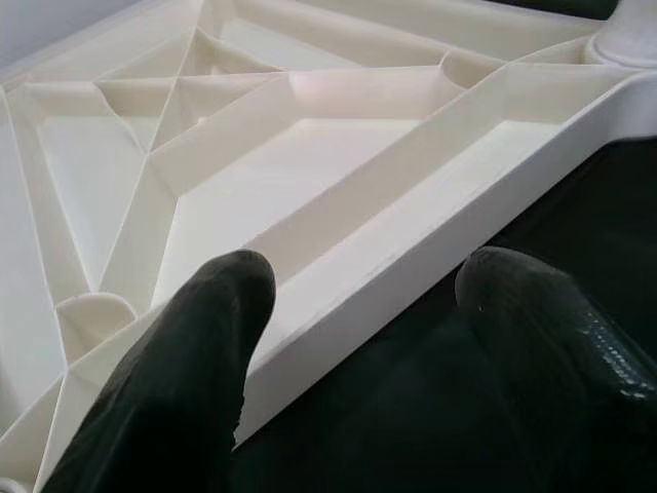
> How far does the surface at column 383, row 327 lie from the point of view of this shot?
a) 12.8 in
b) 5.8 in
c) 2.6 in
b
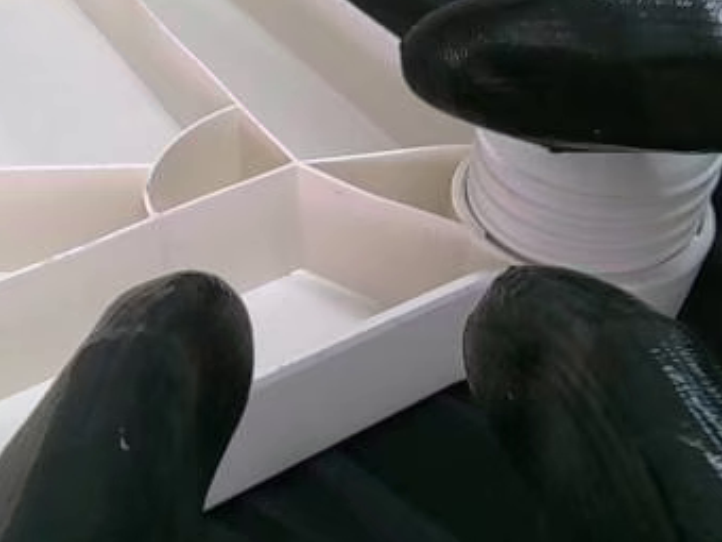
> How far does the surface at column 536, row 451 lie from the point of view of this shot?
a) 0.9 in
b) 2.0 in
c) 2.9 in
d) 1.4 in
c
